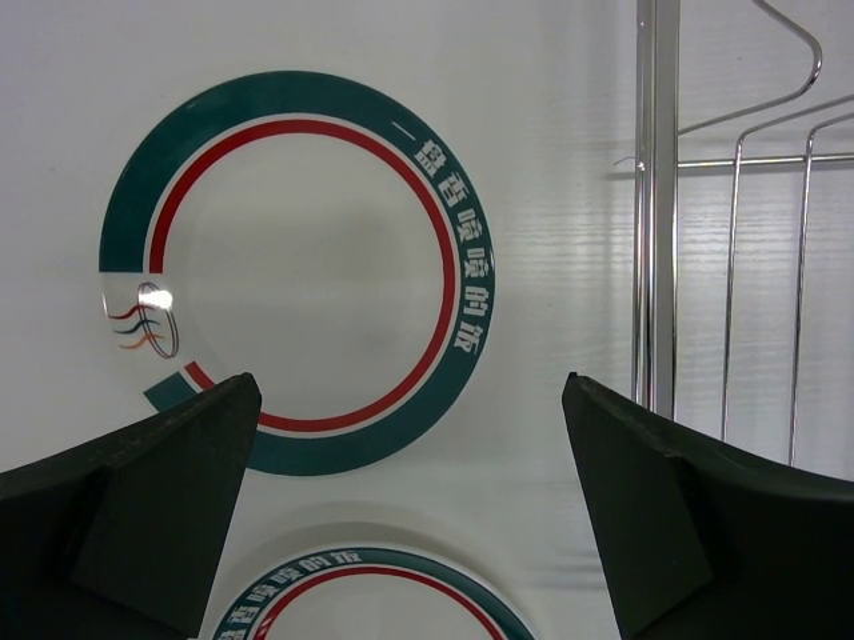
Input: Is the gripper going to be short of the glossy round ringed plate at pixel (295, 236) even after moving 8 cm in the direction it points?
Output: yes
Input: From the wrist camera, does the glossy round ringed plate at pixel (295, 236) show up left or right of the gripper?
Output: left
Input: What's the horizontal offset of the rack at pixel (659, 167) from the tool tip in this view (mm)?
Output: right 118 mm
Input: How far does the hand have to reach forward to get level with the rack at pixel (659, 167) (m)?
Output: 0.135 m
